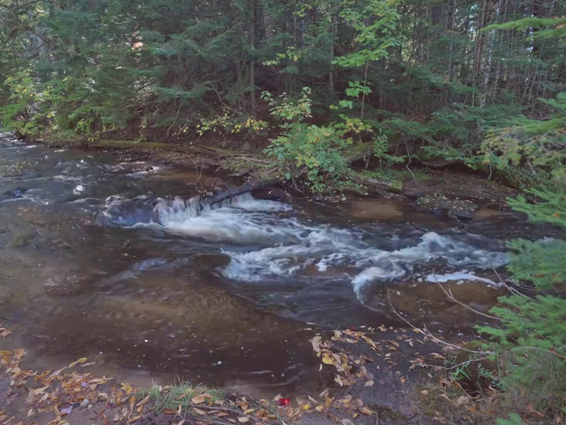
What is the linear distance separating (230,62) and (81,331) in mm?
11918

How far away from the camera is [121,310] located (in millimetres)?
5487

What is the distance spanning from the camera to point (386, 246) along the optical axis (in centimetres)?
844

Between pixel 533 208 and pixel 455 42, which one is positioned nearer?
pixel 533 208

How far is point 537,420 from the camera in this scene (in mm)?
2673

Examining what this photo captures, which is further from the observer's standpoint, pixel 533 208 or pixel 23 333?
pixel 23 333

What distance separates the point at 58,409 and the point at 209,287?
307cm

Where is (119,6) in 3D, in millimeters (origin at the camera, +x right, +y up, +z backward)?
(-5743, 7201, -13255)

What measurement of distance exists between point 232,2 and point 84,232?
878cm

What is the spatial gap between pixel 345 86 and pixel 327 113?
1102 mm

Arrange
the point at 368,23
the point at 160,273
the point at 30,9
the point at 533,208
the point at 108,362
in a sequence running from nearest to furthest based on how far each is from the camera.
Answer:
the point at 533,208
the point at 108,362
the point at 160,273
the point at 368,23
the point at 30,9

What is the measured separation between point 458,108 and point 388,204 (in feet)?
11.0

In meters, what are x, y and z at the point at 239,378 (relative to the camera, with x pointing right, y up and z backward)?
(-0.49, -1.85, -4.32)

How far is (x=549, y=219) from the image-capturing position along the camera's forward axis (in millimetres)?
2682

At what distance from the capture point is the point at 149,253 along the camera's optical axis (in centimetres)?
758

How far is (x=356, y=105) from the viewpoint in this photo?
12.6 meters

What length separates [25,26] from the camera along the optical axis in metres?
17.7

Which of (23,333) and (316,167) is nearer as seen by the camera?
(23,333)

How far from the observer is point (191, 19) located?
13597 mm

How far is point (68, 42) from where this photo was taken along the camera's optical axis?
16.6 metres

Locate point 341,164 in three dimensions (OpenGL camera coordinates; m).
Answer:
(1.68, 1.39, -11.35)

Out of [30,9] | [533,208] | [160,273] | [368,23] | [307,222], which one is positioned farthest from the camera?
[30,9]

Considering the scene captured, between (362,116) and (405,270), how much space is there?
19.9 ft
